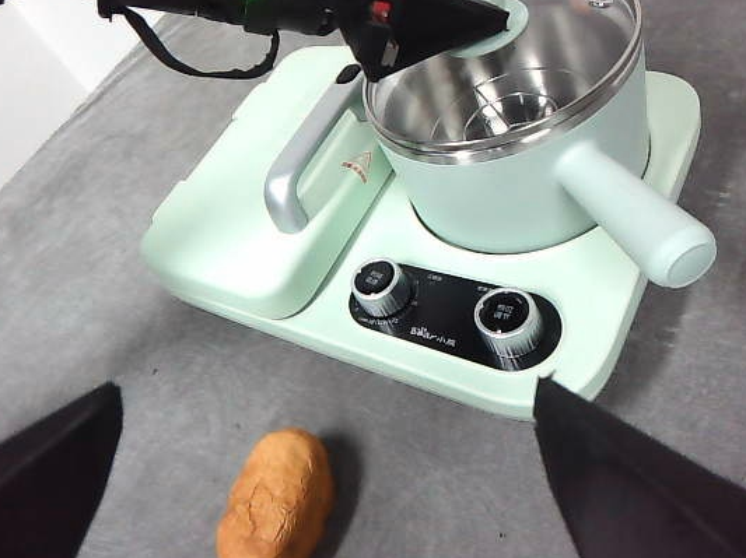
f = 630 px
Along its own axes, the gripper should go toward the smooth orange-brown oblong potato by 1.0 in left and 7.3 in down.
The approach depth from the fingertips to the smooth orange-brown oblong potato is about 7.2 in.
